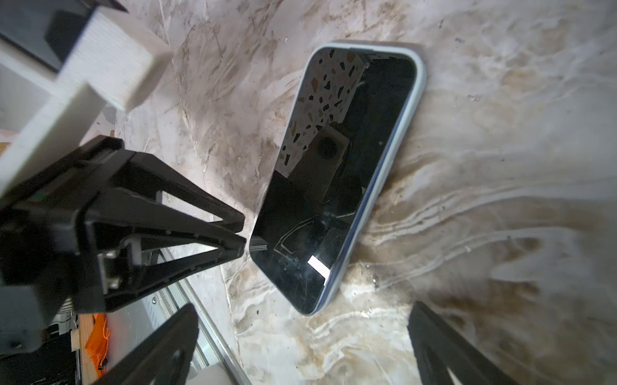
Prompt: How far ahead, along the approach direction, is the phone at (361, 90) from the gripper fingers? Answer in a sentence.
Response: The approach-axis offset between the TCP and the phone at (361, 90) is 6.7 cm.

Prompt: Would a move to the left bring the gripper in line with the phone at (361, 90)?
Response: No.

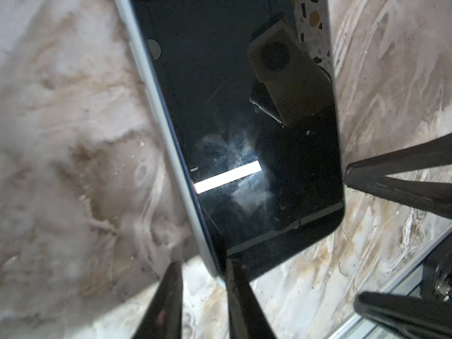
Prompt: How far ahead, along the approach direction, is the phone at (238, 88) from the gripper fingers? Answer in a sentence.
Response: The approach-axis offset between the TCP and the phone at (238, 88) is 2.4 cm.

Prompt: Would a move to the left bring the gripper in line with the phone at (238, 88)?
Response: No.

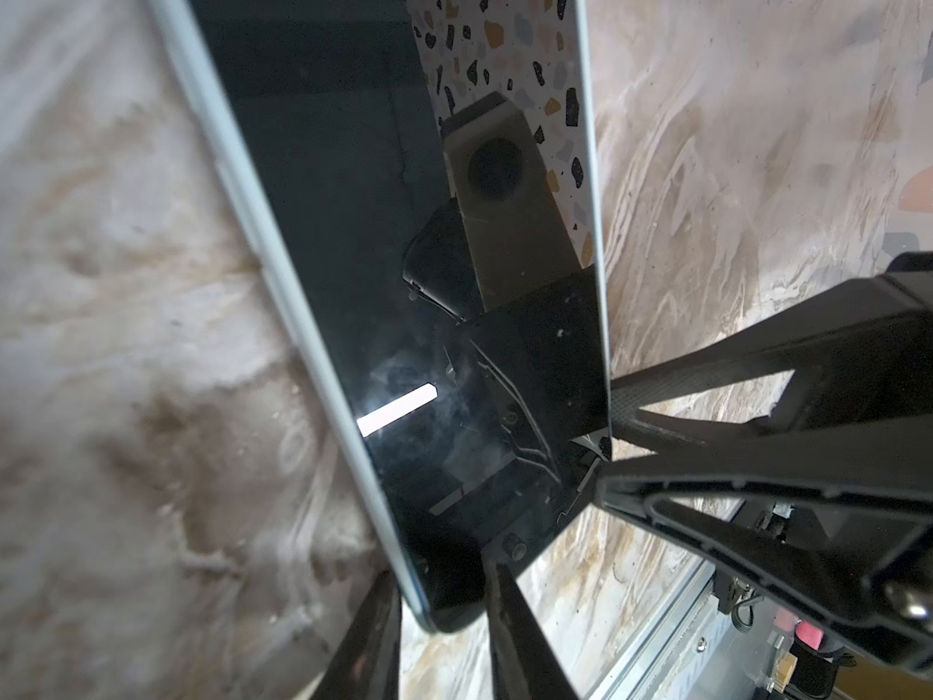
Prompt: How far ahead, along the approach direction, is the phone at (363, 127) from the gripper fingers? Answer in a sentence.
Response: The approach-axis offset between the TCP and the phone at (363, 127) is 1.8 cm.

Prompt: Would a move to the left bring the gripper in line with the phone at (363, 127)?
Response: Yes.

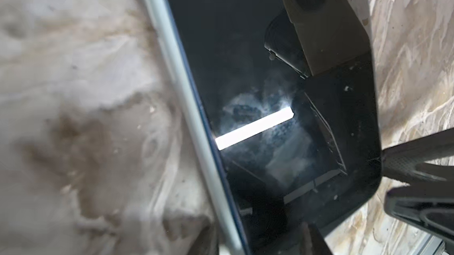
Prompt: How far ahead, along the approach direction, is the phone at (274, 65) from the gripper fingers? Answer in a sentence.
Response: The approach-axis offset between the TCP and the phone at (274, 65) is 2.2 cm.

